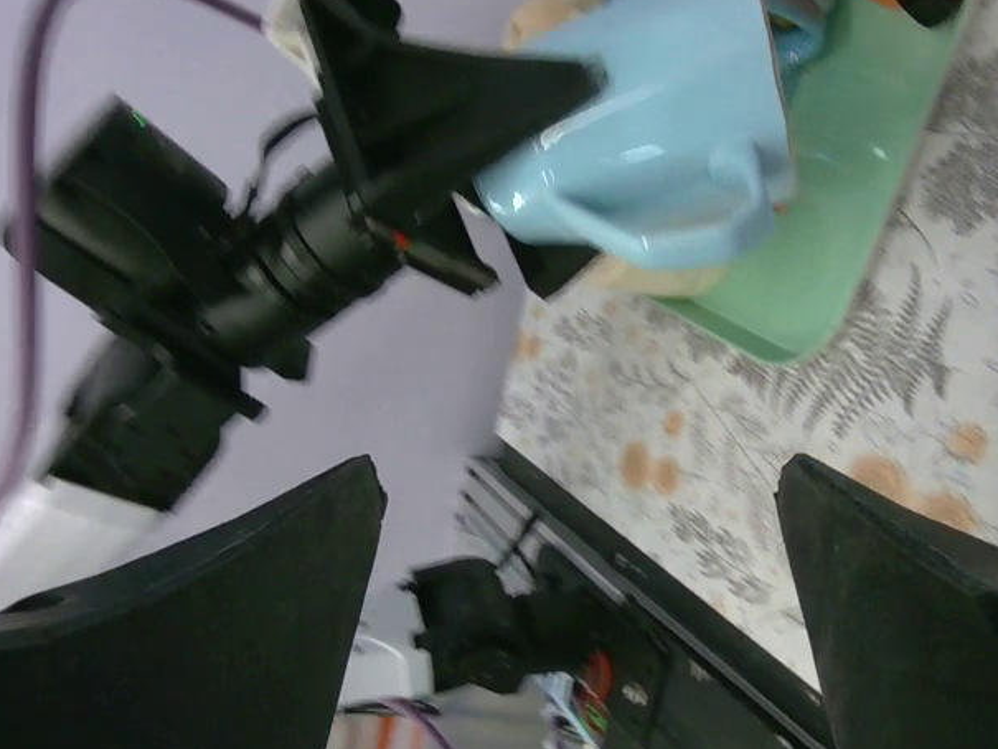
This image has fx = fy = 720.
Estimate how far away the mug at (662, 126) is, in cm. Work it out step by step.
Real span ≈ 9.0 cm
Edge pixels: (506, 155), (782, 105)
Apparent span = √((782 - 506)² + (155 - 105)²) = 280 px
Distance from the camera = focal length · real span / apparent span = 720 · 9.0 / 280 = 23.1 cm
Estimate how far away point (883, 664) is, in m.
0.10
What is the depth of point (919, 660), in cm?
8.6
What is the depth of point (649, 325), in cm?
56.0
